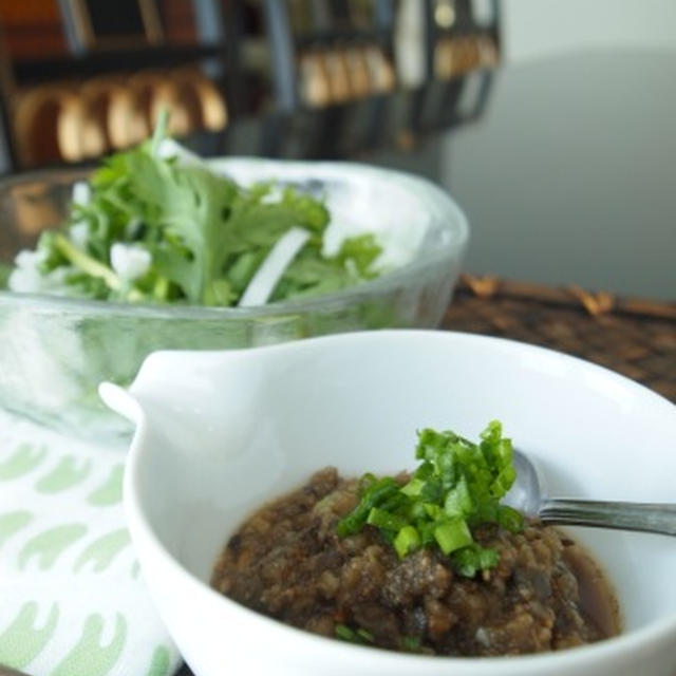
**Does the chopped green onion at (443, 499) fit in 10 millimetres of space side to side?**
Nope

**gripper aperture needed for the white stem of greens at (274, 267)?**
Roughly 8 millimetres

**Tell which is farther away: the green leaf garnish at (193, 235) or the minced meat sauce.**
The green leaf garnish

**Distance from camera: which is greater, the chopped green onion at (443, 499) or the white stem of greens at (274, 267)?**
The white stem of greens

**Measure longest side of the minced meat sauce.**
Roughly 89 millimetres

